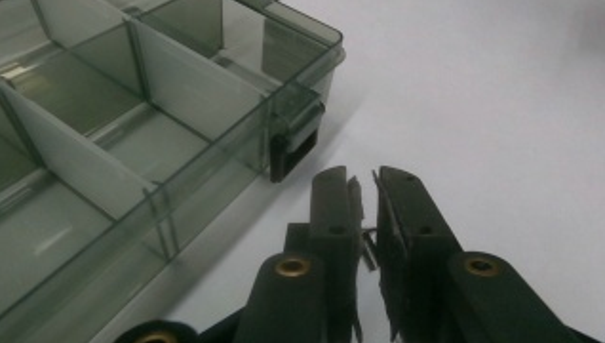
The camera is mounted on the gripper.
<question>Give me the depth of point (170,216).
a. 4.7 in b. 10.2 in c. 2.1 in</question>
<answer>a</answer>
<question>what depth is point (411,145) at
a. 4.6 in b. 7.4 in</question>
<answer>b</answer>
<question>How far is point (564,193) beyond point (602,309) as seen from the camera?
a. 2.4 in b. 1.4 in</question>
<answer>b</answer>
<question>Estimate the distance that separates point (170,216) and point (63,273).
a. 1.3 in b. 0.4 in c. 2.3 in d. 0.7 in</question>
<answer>a</answer>
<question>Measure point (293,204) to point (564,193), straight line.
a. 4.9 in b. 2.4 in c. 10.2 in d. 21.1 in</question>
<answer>a</answer>
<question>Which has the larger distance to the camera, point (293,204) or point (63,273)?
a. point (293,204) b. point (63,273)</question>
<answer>a</answer>
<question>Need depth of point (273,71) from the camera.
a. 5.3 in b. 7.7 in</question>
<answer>b</answer>
